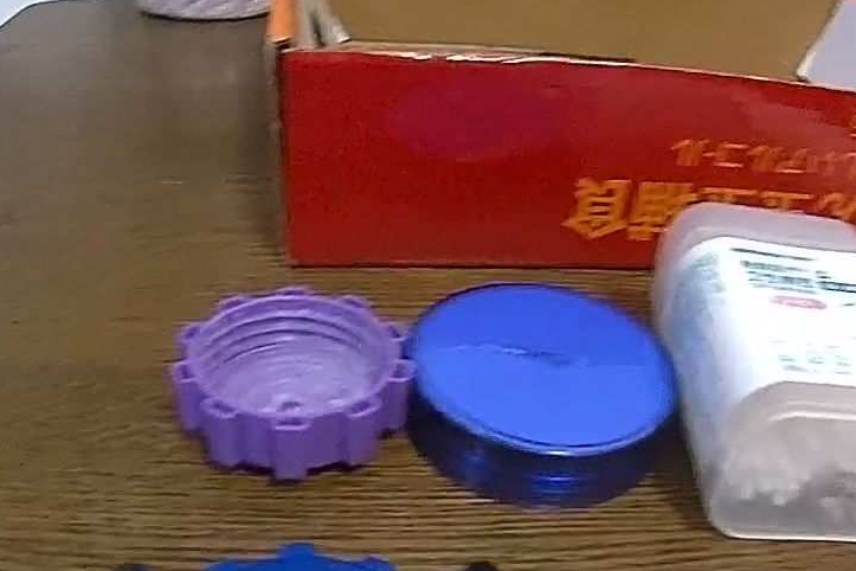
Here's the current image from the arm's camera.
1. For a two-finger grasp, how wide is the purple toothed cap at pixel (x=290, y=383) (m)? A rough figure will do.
0.05 meters
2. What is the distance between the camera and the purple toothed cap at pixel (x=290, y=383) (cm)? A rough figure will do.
It's 20 centimeters away.
